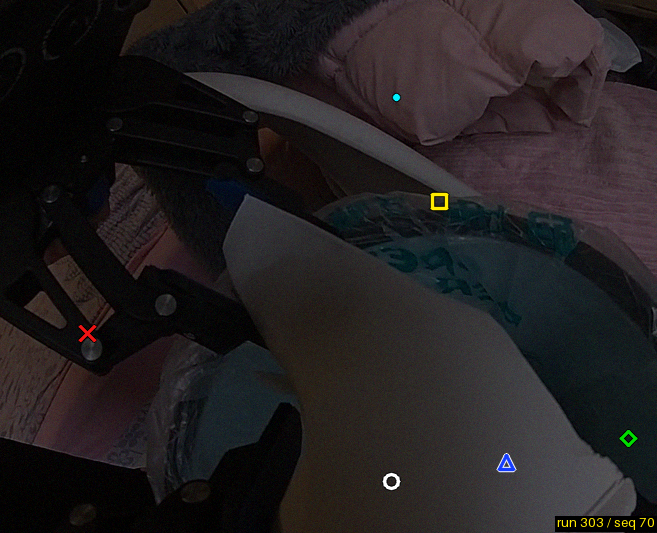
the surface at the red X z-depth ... 10.9 centimeters
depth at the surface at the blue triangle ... 6.8 centimeters
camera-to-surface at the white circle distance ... 7.6 centimeters
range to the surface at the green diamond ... 14.6 centimeters
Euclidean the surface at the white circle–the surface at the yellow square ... 13.9 centimeters
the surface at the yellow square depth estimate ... 18.6 centimeters
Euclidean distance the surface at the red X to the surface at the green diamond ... 23.0 centimeters
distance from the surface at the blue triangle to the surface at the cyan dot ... 24.7 centimeters
